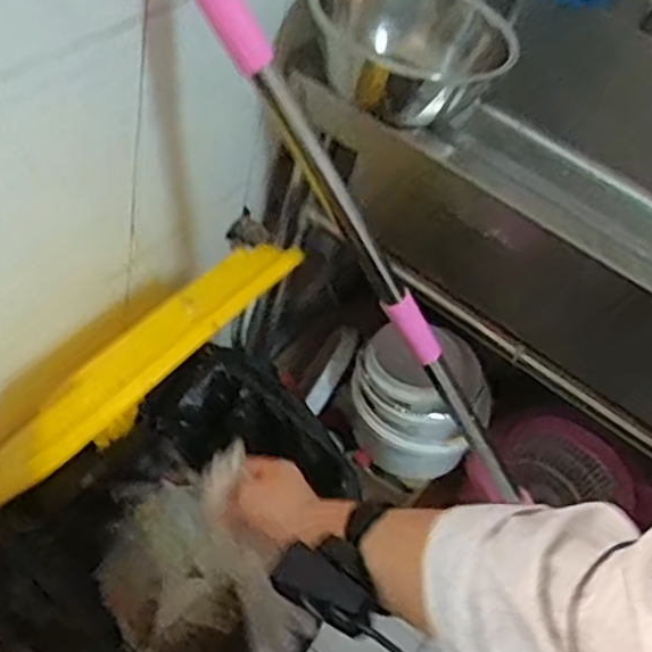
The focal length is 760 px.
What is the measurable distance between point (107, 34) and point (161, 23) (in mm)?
49

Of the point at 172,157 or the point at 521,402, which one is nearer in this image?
the point at 172,157

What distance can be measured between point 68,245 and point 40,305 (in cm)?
7.2

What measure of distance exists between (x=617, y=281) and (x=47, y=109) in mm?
513

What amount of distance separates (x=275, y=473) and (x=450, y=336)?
58.0cm

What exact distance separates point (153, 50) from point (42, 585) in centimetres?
51.1

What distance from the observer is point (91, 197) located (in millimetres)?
666

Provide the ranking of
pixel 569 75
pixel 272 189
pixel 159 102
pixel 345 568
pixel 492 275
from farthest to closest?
1. pixel 569 75
2. pixel 272 189
3. pixel 492 275
4. pixel 159 102
5. pixel 345 568

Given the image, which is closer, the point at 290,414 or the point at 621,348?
the point at 621,348

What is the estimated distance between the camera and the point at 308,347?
1.30 m

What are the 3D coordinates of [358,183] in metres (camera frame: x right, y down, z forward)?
(0.039, -0.168, 0.894)

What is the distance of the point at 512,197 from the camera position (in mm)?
724

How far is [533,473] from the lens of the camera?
1289 millimetres

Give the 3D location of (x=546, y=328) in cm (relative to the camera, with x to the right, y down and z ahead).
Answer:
(23.9, 0.1, 84.7)

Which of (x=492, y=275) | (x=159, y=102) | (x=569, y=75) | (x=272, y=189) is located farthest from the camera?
(x=569, y=75)

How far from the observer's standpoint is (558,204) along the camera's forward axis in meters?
0.72

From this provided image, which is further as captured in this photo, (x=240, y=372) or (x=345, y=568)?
(x=240, y=372)

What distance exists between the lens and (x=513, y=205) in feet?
2.38

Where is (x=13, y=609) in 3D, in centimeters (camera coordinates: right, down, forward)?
(-29.7, 26.7, 73.5)

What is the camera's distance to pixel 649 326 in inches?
28.81

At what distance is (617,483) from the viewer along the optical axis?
4.114 ft

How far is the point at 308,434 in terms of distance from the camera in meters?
0.96

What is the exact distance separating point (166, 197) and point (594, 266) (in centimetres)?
42.1
